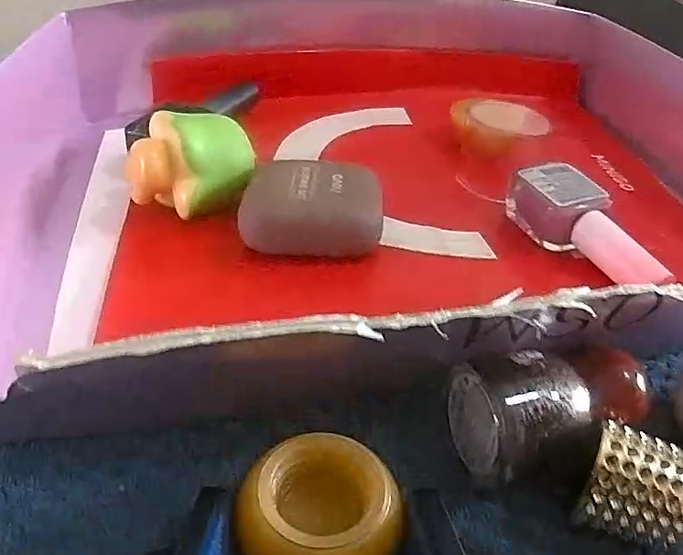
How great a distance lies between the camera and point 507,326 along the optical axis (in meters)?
0.122

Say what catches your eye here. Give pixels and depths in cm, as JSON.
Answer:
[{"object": "amber jar", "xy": [318, 527], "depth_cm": 10.5}]

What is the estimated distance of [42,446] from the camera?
128 mm

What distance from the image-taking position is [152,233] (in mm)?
201

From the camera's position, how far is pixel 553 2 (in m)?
1.455

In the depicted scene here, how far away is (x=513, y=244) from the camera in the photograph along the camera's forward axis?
0.691 feet

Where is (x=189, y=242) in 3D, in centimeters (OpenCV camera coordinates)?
(-5.4, -1.3, 19.8)

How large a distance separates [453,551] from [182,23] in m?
0.281

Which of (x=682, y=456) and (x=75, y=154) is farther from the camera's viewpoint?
(x=75, y=154)

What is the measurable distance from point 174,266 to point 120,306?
0.025 m

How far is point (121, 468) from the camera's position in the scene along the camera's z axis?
126 mm

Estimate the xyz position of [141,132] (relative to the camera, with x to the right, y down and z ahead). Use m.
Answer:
(-0.086, -0.065, 0.231)

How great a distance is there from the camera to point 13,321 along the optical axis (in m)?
0.162

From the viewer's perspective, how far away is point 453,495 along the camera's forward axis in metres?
0.127

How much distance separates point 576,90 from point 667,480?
0.958ft

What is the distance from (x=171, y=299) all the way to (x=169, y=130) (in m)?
0.067

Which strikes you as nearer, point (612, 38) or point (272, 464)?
point (272, 464)

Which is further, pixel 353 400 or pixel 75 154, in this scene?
pixel 75 154
